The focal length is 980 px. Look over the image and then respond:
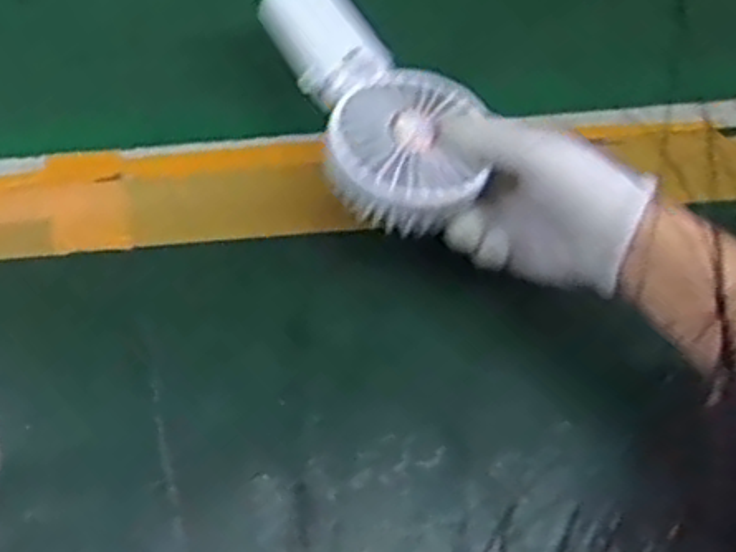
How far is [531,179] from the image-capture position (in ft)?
1.735

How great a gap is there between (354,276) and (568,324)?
11.7 centimetres

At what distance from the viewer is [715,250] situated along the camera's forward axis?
0.517 metres

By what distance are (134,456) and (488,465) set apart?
18.5cm

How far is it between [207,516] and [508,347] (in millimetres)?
192

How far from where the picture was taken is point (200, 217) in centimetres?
57.1

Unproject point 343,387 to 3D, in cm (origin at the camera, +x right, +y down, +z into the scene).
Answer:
(-1.5, 6.0, 54.5)

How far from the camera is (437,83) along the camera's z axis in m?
0.558

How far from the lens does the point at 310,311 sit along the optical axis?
0.561m

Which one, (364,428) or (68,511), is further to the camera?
(364,428)

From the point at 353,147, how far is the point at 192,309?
0.128 metres

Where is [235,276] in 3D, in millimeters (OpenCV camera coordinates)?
(-76, 1, 560)

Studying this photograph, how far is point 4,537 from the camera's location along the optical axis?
1.514ft

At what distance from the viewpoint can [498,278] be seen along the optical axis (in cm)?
56.6

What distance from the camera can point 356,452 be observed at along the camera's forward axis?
0.529m

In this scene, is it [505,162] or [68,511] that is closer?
[68,511]

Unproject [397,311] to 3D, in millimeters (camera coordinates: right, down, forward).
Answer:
(15, 19, 564)

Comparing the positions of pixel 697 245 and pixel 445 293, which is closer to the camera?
pixel 697 245

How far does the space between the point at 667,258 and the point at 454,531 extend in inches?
6.78

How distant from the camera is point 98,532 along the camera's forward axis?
1.567 ft

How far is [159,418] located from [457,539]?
161 mm
